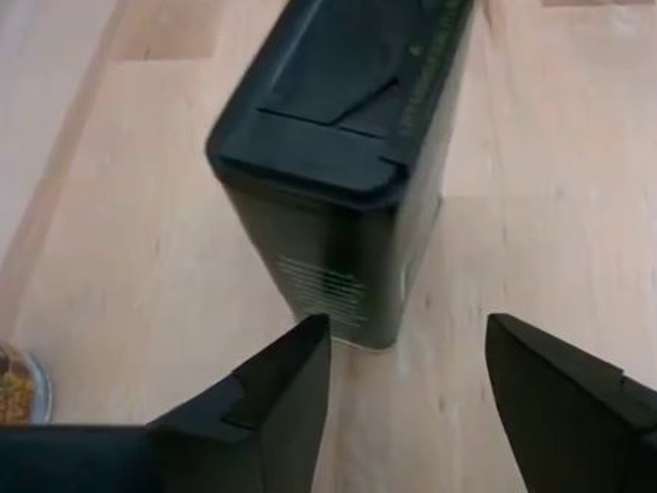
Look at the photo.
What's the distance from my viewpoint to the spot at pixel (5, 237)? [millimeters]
Maybe 165 mm.
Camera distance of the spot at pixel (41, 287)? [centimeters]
That's 15.5 cm.
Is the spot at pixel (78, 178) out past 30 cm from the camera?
No.
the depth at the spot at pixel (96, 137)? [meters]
Estimated at 0.181 m.
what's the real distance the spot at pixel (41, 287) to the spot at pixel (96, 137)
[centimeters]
Best guess: 6.0 cm.
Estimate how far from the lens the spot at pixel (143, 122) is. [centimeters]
Depth: 18.2 cm.
